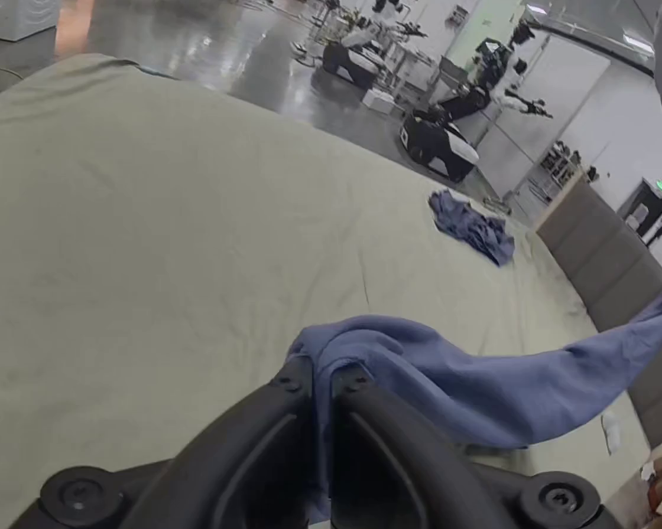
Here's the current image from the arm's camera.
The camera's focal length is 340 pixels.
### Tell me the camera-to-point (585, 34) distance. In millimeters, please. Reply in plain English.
Depth: 5959 millimeters.

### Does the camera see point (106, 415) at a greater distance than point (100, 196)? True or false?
false

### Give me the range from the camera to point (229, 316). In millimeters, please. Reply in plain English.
Its depth is about 435 millimeters.

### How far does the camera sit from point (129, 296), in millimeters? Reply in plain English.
I'd say 376 millimeters.

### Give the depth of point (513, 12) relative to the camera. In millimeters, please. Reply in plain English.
Approximately 2520 millimeters.

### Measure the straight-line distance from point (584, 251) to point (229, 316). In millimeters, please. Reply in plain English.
About 1407 millimeters apart.

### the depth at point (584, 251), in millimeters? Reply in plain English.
It's roughly 1162 millimeters from the lens.

